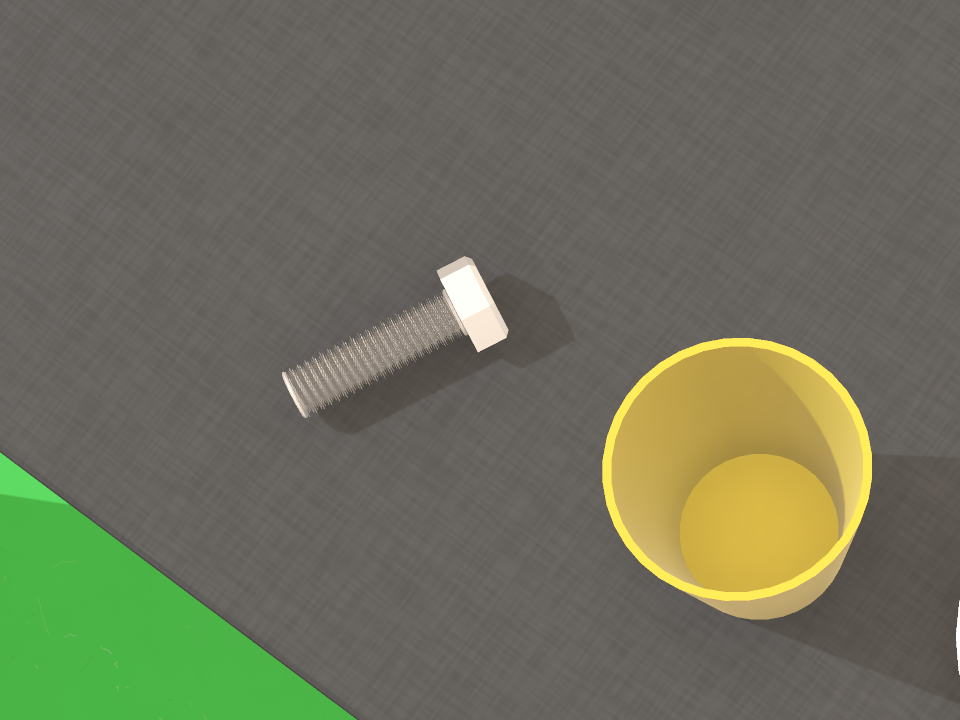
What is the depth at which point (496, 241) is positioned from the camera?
1.387 m

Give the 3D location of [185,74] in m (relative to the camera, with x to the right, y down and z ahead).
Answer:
(-0.115, -0.111, 1.423)

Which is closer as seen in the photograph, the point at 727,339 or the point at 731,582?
the point at 727,339

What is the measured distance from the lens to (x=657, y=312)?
1370mm

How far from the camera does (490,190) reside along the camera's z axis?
1392 mm

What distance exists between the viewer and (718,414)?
130.7cm

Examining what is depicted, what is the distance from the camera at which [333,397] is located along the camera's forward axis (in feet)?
4.487

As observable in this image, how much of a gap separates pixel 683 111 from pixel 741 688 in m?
0.223

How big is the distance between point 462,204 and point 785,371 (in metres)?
0.182

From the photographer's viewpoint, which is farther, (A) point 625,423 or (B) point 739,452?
(B) point 739,452

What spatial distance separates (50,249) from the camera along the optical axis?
1.413 m

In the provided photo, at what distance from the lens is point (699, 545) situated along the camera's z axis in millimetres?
1340

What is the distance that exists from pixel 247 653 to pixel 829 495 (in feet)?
2.400

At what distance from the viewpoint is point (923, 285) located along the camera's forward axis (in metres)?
1.357

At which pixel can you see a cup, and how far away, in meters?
(739, 475), 1.345 meters

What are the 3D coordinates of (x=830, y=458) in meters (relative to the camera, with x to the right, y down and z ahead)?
(0.125, 0.035, 1.306)
